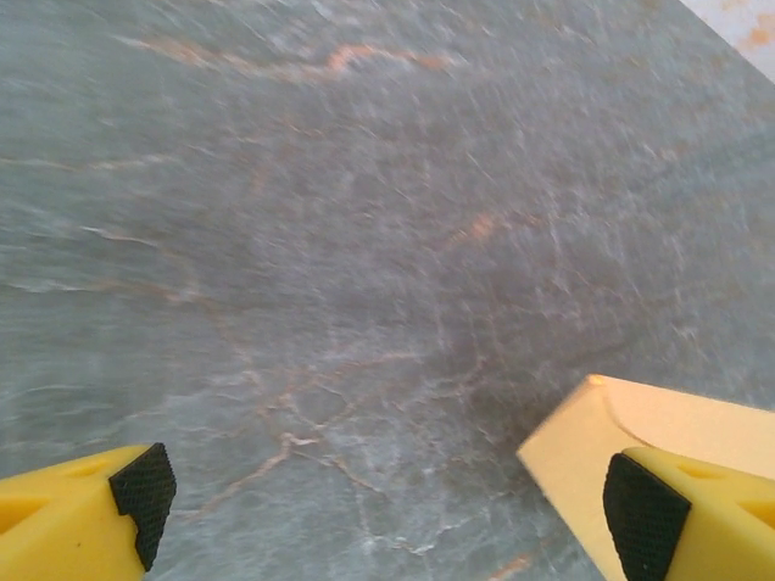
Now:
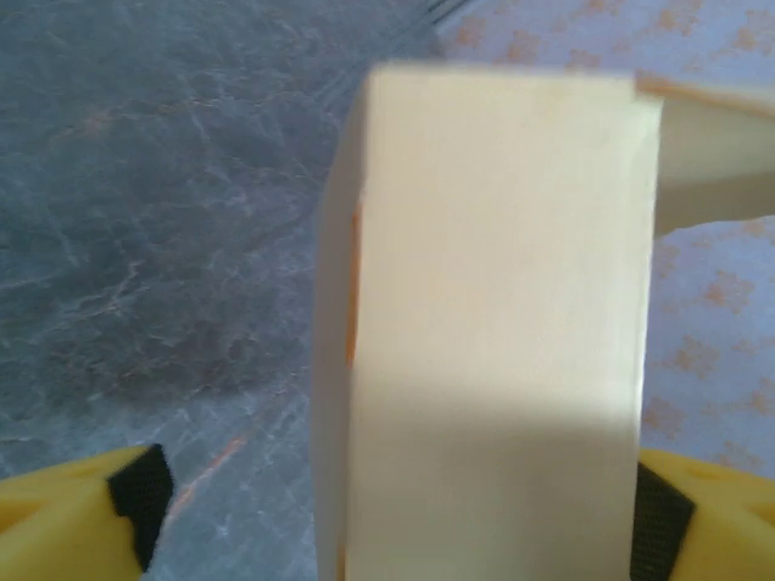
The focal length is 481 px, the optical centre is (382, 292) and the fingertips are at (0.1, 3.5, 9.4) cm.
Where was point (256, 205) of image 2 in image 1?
[588, 322]
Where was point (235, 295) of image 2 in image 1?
[552, 409]
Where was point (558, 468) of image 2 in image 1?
out of view
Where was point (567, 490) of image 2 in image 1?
out of view
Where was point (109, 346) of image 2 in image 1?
[447, 428]
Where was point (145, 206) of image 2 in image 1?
[500, 307]
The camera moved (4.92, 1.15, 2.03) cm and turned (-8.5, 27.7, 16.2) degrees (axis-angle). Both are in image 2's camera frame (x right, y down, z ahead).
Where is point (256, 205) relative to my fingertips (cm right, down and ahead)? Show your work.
In image 1: (588, 322)
Lens distortion: small
Without the rotation = (588, 322) rotated by (8.5, -27.7, -16.2) degrees = (337, 228)
Parallax in x = 337 - 256 = 81 px
Pixels from centre = 337 - 382 = -45 px
Depth = (focal length * move right - pixels from centre * move ahead) / parallax = (481 * 4.92 - (-45) * 2.03) / 81 = (2366.52 - (-91.35)) / 81 = 2457.87 / 81 = 30.3 cm
Right of the camera = (x - centre x) * depth / focal length = (256 - 382) * 30.3 / 481 = -7.9 cm
Down from the camera = (y - centre y) * depth / focal length = (205 - 292) * 30.3 / 481 = -5.5 cm
From the fingertips = (right, down, depth) - fingertips = (-7.9, -5.5, 30.3) - (0.1, 3.5, 9.4) = (-8.0, -9.0, 20.9) cm
Would closing now pinch that exact spot? no
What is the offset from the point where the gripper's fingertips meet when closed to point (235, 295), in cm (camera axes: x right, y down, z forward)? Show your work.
In image 1: (552, 409)
Lens distortion: small
Without the rotation = (552, 409) rotated by (8.5, -27.7, -16.2) degrees = (328, 315)
Parallax in x = 328 - 235 = 93 px
Pixels from centre = 328 - 382 = -54 px
Depth = (focal length * move right - pixels from centre * move ahead) / parallax = (481 * 4.92 - (-54) * 2.03) / 93 = (2366.52 - (-109.62)) / 93 = 2476.14 / 93 = 26.6 cm
Right of the camera = (x - centre x) * depth / focal length = (235 - 382) * 26.6 / 481 = -8.1 cm
Down from the camera = (y - centre y) * depth / focal length = (295 - 292) * 26.6 / 481 = 0.2 cm
From the fingertips = (right, down, depth) - fingertips = (-8.1, 0.2, 26.6) - (0.1, 3.5, 9.4) = (-8.2, -3.3, 17.2) cm
Would closing now pinch that exact spot? no
